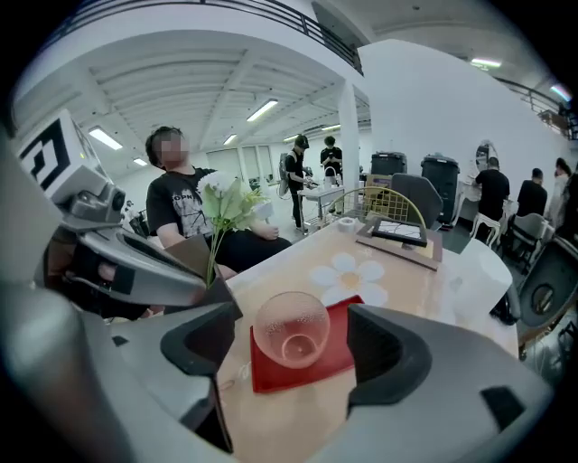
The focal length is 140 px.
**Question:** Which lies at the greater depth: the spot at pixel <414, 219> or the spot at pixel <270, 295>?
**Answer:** the spot at pixel <414, 219>

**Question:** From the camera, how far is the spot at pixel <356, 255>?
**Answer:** 13.5 inches

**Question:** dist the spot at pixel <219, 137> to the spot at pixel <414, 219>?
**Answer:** 201.5 inches

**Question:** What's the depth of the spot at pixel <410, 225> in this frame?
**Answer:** 13.5 inches

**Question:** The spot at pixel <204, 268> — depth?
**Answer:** 8.7 inches

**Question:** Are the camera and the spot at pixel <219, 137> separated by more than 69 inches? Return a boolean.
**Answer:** true

